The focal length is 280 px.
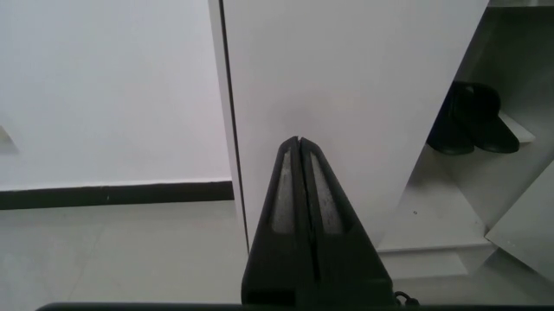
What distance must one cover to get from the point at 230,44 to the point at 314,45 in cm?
7.3

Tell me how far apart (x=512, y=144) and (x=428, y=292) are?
357 millimetres

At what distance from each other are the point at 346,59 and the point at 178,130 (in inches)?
17.63

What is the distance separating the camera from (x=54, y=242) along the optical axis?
67.0cm

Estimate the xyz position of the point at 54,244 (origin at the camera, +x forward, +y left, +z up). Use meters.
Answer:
(0.665, 0.519, -0.206)

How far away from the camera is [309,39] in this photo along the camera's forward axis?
247 millimetres

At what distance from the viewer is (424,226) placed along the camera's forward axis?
555 millimetres

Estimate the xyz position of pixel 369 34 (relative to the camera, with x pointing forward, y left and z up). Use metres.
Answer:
(0.250, -0.083, 0.109)

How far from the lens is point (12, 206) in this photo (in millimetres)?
727

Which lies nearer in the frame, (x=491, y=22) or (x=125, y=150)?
(x=491, y=22)

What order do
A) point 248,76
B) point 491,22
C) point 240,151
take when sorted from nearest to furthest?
point 248,76, point 240,151, point 491,22

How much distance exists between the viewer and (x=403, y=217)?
571 mm

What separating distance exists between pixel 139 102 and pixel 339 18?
46.4cm

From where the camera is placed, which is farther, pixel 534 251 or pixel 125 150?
pixel 125 150

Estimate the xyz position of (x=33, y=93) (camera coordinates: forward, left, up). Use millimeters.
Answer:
(546, 467, 124)

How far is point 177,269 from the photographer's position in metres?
0.62

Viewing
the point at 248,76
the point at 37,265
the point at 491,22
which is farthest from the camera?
the point at 37,265

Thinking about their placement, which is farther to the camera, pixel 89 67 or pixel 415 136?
pixel 89 67

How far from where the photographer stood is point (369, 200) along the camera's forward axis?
0.41 m

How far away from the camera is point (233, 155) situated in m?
0.31

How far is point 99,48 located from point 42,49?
9.8cm

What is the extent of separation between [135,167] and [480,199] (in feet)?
2.48

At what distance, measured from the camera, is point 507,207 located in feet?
1.64
